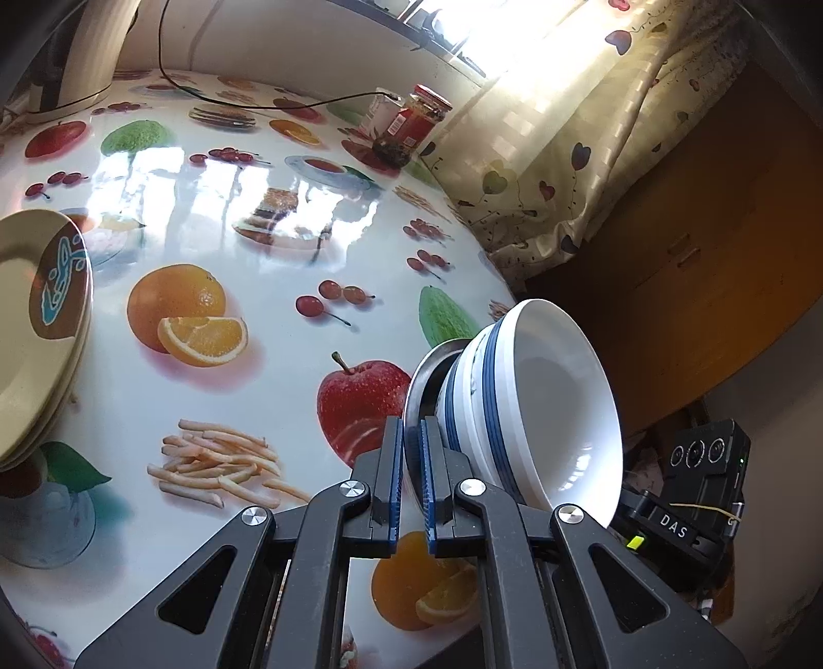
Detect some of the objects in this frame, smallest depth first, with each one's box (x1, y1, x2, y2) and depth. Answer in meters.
- white bowl: [462, 324, 510, 494], 0.097 m
- white bowl: [452, 326, 499, 485], 0.100 m
- white bowl: [481, 300, 623, 526], 0.155 m
- glass jar: [372, 85, 452, 168], 0.359 m

